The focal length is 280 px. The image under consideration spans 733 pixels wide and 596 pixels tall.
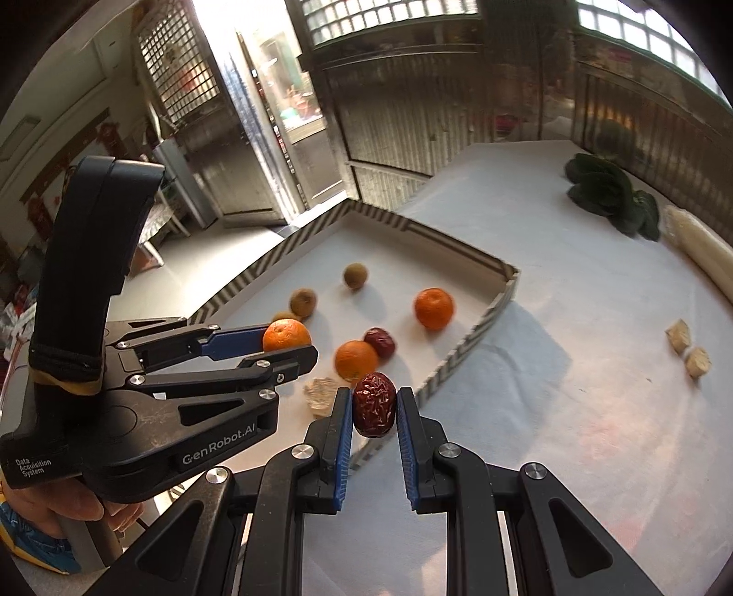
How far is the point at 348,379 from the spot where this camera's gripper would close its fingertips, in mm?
78

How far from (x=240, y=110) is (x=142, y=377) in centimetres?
182.3

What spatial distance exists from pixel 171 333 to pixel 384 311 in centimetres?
17.8

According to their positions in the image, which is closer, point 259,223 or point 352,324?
point 352,324

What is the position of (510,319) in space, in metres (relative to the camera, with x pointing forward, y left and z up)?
(0.224, -0.124, 0.005)

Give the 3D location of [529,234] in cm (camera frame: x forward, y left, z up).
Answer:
(27.9, -18.8, 10.7)

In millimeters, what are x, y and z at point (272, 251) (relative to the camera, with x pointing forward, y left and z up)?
(294, 107, 83)

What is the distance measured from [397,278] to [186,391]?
0.221 m

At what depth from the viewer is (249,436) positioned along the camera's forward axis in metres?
0.096

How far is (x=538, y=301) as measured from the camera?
228 mm

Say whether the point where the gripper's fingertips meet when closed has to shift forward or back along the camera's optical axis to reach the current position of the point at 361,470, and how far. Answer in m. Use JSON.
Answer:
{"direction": "forward", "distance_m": 0.052}

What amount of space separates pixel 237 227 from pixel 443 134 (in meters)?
2.014

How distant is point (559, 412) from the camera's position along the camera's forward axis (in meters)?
0.170

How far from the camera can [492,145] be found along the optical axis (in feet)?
1.437

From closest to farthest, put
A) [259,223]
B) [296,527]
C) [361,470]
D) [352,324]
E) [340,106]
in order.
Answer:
[296,527], [361,470], [352,324], [340,106], [259,223]

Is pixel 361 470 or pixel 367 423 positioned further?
pixel 361 470

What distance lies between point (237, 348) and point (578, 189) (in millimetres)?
480

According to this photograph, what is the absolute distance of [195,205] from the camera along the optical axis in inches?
82.36

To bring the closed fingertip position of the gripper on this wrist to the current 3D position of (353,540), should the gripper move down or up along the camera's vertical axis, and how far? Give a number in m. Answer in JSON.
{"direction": "down", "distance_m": 0.110}

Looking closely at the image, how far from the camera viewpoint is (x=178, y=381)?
9.4cm

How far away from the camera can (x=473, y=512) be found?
51 millimetres

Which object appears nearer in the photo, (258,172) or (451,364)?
(451,364)

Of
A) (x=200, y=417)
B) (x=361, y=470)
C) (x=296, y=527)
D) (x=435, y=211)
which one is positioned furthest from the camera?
(x=435, y=211)

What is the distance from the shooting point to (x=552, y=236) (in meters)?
0.271

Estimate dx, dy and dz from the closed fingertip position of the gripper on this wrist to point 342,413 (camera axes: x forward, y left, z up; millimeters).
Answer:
(-32, 10, 5)

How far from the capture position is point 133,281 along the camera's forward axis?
88.35 inches

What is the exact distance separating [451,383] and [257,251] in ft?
6.158
